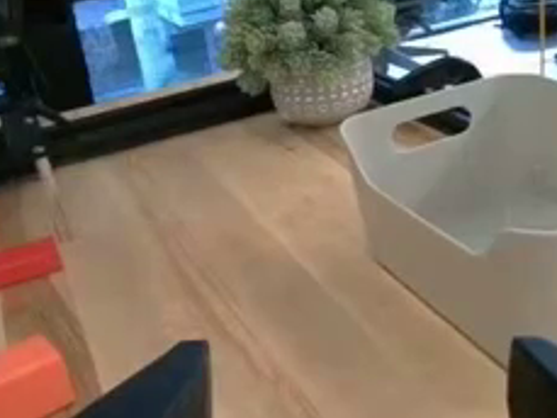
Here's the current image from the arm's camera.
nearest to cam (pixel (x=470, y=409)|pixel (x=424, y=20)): pixel (x=470, y=409)
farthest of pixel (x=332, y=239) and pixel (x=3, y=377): pixel (x=332, y=239)
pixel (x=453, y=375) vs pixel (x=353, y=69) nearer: pixel (x=453, y=375)
